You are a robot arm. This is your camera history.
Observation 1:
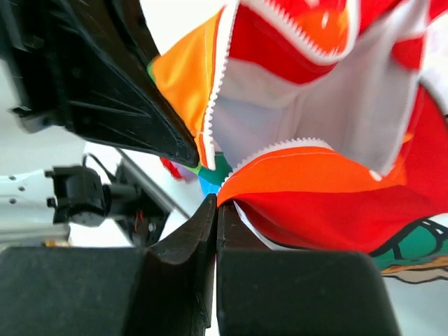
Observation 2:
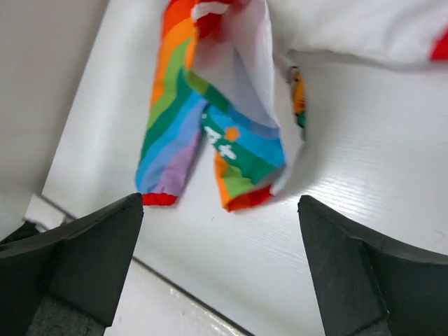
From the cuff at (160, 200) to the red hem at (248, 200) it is 15.2cm.
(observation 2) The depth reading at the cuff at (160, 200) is 42.9cm.
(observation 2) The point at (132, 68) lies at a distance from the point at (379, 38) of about 49.0cm.
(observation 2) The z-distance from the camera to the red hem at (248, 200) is 35.6cm.
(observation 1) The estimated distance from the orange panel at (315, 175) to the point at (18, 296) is 12.4cm.
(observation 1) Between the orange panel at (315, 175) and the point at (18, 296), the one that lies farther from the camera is the orange panel at (315, 175).
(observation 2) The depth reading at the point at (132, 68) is 60.4cm.
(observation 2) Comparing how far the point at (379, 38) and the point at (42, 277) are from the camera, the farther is the point at (379, 38).
